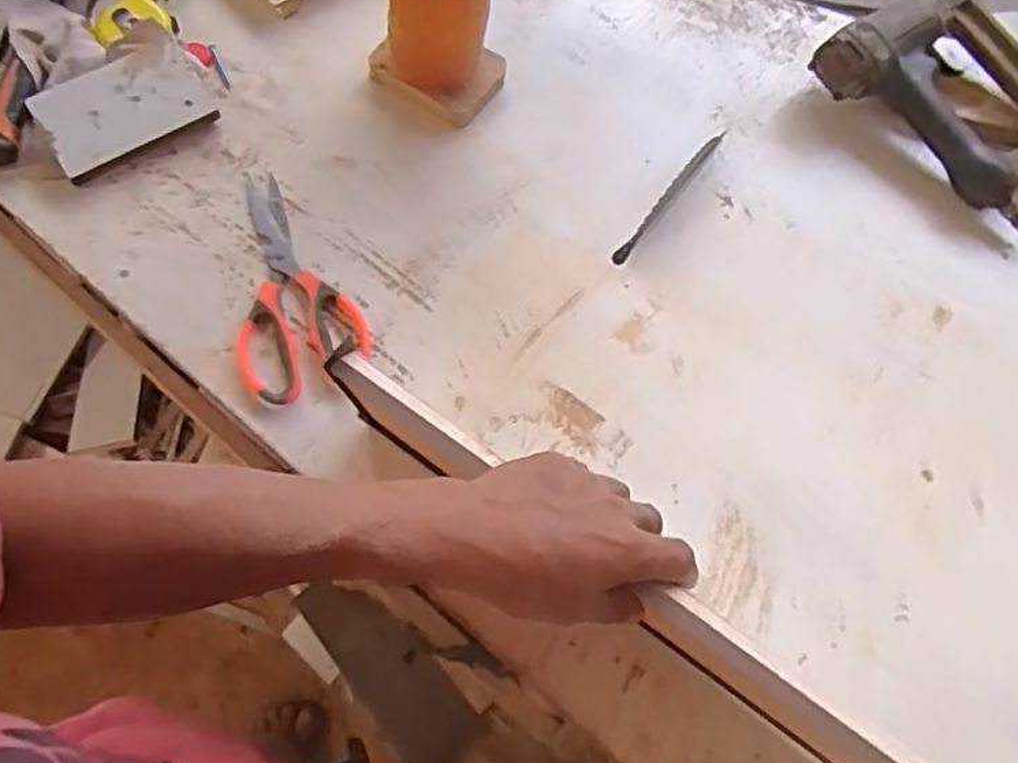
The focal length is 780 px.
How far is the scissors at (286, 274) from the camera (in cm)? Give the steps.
Edges: (249, 175), (359, 354)
Physical span parallel to the image plane ≈ 16.7 cm
Span in the image = √((359 - 249)² + (354 - 175)²) = 210 px
Distance from the camera = focal length · physical span / span in the image = 780 · 16.7 / 210 = 62.0 cm
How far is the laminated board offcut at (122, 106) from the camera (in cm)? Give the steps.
Edges: (50, 146), (204, 66)
Physical span parallel to the image plane ≈ 14.8 cm
Span in the image = √((204 - 50)² + (146 - 66)²) = 174 px
Distance from the camera = focal length · physical span / span in the image = 780 · 14.8 / 174 = 66.3 cm
